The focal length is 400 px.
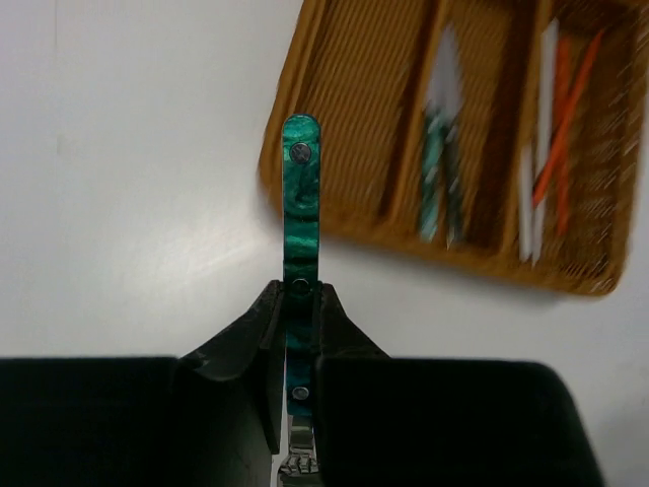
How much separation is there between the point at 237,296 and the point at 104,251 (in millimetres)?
108

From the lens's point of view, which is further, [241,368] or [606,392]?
[606,392]

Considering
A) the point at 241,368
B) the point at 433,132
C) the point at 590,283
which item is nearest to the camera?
the point at 241,368

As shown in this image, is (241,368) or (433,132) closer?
(241,368)

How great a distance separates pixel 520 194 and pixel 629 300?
152mm

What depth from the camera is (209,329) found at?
0.313 m

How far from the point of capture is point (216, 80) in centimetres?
33.4

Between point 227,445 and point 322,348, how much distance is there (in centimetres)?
3.3

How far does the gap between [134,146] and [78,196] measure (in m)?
0.058

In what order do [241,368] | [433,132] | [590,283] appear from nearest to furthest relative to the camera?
1. [241,368]
2. [590,283]
3. [433,132]

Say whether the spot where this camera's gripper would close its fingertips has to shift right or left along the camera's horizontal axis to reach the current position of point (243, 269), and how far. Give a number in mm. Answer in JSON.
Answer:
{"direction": "left", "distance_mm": 54}

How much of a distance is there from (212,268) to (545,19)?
34.3 cm

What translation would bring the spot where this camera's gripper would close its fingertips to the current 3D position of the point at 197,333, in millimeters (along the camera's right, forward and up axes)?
(-88, 162, -51)

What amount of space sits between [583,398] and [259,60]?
0.417 metres

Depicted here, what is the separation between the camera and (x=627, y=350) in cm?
36.8

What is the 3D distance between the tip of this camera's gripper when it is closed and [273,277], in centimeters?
17.9

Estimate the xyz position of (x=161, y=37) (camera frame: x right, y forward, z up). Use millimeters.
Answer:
(-130, 330, 176)

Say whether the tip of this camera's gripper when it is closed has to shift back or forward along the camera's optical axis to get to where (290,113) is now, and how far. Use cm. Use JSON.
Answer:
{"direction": "forward", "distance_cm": 13.0}

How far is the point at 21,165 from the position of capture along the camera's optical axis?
303mm

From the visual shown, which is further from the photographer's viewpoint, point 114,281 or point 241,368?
point 114,281

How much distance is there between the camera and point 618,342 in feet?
1.207

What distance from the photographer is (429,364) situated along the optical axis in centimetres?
3.4

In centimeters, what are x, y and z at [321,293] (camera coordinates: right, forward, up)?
(0.2, 12.8, -1.5)

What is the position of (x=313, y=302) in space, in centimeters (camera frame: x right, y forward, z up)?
(-0.1, 12.3, -1.7)

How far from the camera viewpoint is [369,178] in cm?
33.7

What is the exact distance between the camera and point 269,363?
7.8 cm

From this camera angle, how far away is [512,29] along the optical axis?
36.6 cm
